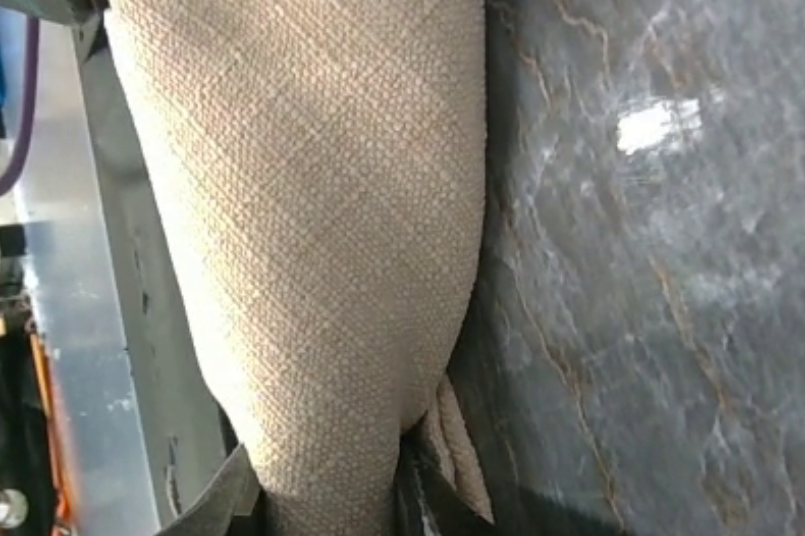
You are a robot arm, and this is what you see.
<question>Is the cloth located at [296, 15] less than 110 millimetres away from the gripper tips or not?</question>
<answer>Yes</answer>
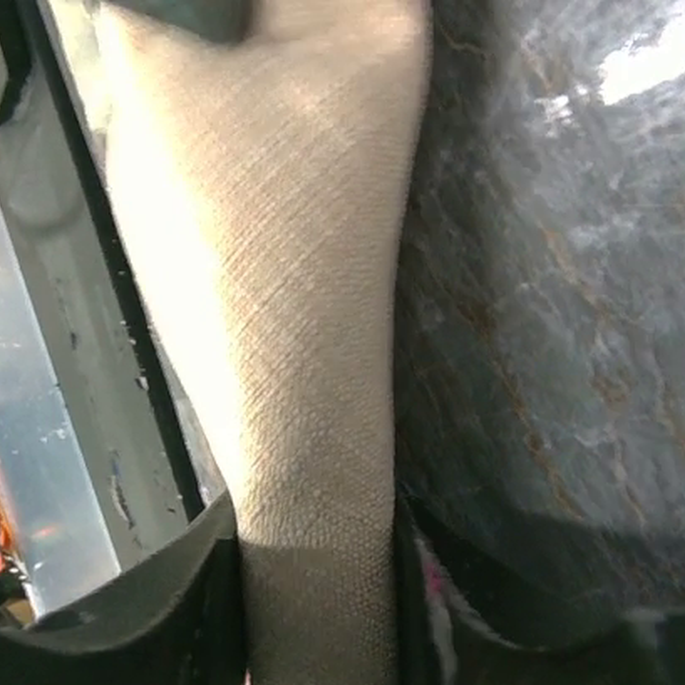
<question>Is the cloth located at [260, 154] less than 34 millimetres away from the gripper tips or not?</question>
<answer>No</answer>
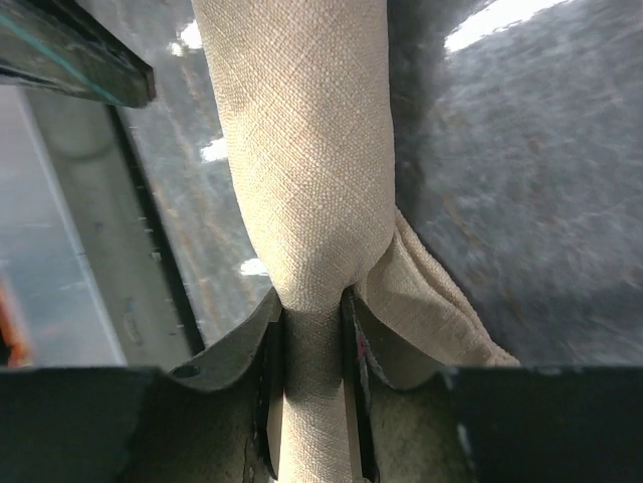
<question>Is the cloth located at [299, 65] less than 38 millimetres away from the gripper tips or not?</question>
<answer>No</answer>
